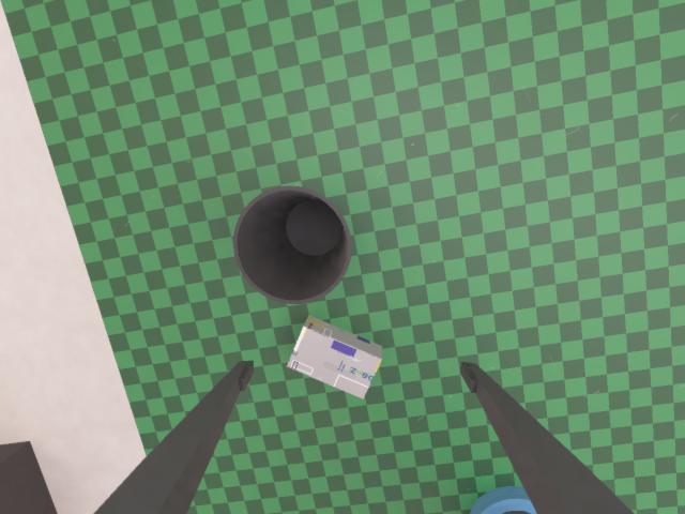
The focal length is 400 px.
**Question:** Which one is more in the foreground, the box at (336, 357) or the point at (79, 327)? Format: JSON
**Answer:** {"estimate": "box at (336, 357)"}

**Question:** Depth estimate for the cup at (292, 244), please. Give it in inches. Format: JSON
**Answer:** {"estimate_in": 15.4}

**Question:** What's the range from the camera to the point at (629, 12), in inches? Format: JSON
**Answer:** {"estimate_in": 13.1}

**Question:** what is distance of the point at (504, 145) to the camera
Give it in inches. Format: JSON
**Answer:** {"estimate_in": 14.2}

**Question:** Need the farther of the point at (16, 217) and the point at (366, 170) from the camera. Format: JSON
**Answer:** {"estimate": "point at (16, 217)"}

